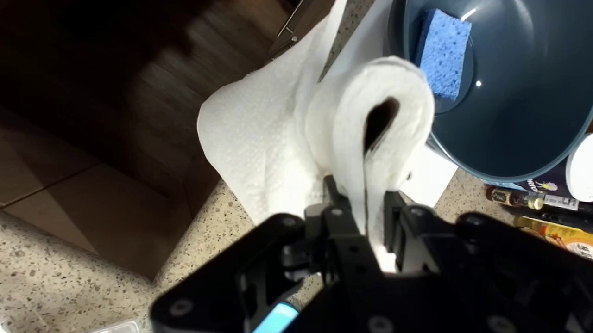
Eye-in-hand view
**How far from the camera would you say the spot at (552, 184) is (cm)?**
Maybe 42.8 cm.

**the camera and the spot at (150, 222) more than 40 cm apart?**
Yes.

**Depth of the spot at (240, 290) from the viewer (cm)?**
About 9.1 cm.

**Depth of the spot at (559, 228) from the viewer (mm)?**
That's 504 mm.

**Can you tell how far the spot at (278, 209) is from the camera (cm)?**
Approximately 19.8 cm.

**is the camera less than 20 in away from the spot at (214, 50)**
No.

